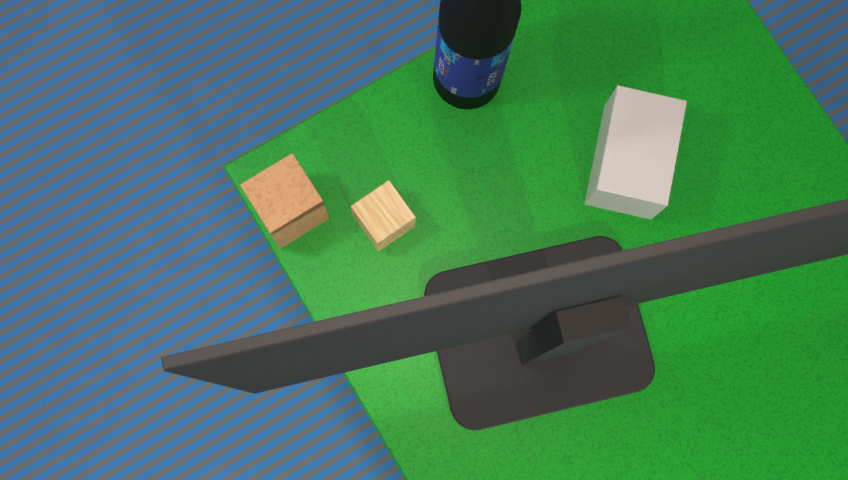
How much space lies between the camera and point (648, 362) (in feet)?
3.38

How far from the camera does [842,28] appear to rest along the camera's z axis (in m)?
1.78

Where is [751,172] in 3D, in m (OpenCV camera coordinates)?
(0.361, -0.074, 1.084)

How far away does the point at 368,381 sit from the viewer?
1.03 metres

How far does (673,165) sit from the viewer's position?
39.80 inches

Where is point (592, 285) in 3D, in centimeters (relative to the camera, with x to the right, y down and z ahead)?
(11.0, 3.0, 64.5)

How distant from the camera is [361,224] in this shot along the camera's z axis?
1036mm

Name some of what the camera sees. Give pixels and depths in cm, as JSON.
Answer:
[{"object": "block", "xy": [383, 215], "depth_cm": 101.5}, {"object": "monitor", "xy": [522, 303], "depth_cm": 65.3}]

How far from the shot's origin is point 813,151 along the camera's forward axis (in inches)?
42.95

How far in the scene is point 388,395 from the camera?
1.03 meters

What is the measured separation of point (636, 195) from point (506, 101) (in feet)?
0.62

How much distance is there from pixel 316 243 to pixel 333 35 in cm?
78.5

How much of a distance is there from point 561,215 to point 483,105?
15.0 cm

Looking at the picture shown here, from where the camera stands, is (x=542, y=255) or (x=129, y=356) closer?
(x=542, y=255)

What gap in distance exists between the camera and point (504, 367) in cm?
102.7

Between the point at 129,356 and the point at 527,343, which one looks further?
the point at 129,356

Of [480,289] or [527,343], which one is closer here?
[480,289]

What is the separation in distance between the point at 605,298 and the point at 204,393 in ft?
3.32
